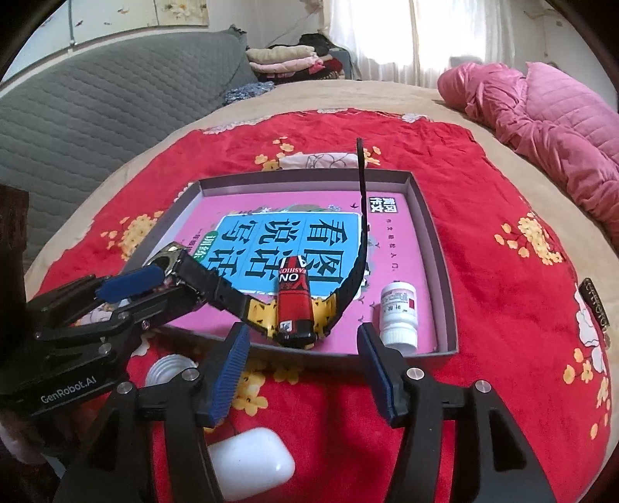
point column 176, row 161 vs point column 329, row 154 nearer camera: point column 329, row 154
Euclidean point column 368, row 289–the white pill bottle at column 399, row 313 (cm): 5.0
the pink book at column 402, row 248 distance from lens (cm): 21.4
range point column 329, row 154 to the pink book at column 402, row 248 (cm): 20.9
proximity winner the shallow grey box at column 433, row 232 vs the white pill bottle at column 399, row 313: white pill bottle
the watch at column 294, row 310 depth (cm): 15.0
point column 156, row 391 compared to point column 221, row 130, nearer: point column 156, row 391
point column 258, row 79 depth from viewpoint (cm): 142.4
